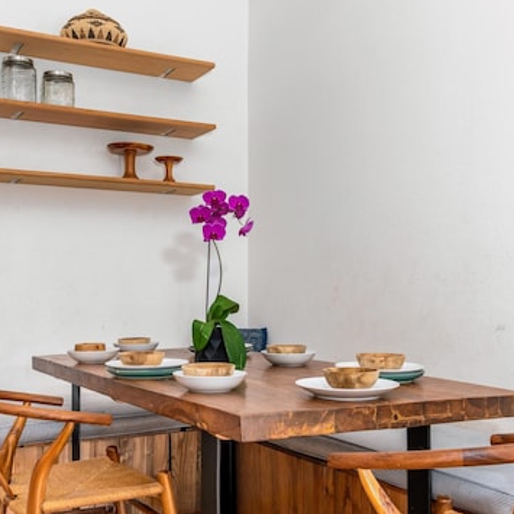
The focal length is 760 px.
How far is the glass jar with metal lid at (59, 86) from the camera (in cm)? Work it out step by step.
Edge pixels: (57, 70), (57, 105)
Physical size ≈ 17.0 cm
Size in the image = 105 - 70 = 35 px
Depth = focal length · physical size / size in the image = 760 · 17.0 / 35 = 369.1 cm
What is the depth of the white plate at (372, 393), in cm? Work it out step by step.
Edge pixels: (295, 383), (399, 387)
Physical size ≈ 23.0 cm
Size in the image = √((399 - 295)² + (387 - 383)²) = 104 px
Depth = focal length · physical size / size in the image = 760 · 23.0 / 104 = 168.1 cm
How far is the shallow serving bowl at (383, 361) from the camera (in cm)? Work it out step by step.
Edge pixels: (356, 361), (405, 361)
Physical size ≈ 13.6 cm
Size in the image = 405 - 356 = 49 px
Depth = focal length · physical size / size in the image = 760 · 13.6 / 49 = 210.9 cm
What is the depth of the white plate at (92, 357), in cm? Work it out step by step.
Edge pixels: (68, 354), (117, 353)
Physical size ≈ 16.6 cm
Size in the image = √((117 - 68)² + (354 - 353)²) = 49 px
Depth = focal length · physical size / size in the image = 760 · 16.6 / 49 = 257.5 cm
